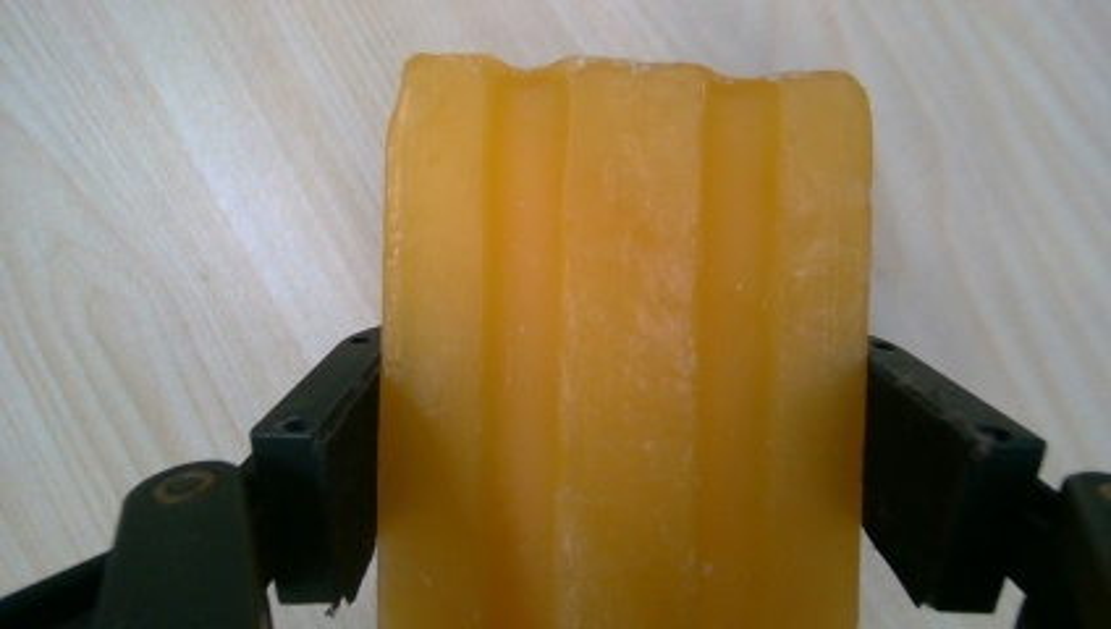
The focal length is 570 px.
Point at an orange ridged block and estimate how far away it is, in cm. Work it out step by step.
Pixel: (627, 342)
Opposite edges: (384, 340), (866, 351)
Span in the image = √((866 - 384)² + (351 - 340)²) = 482 px
Actual span ≈ 6.7 cm
Depth = focal length × actual span / span in the image = 570 × 6.7 / 482 = 7.9 cm
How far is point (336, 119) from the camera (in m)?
0.136
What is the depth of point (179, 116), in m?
0.134
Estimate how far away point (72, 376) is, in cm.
13.2
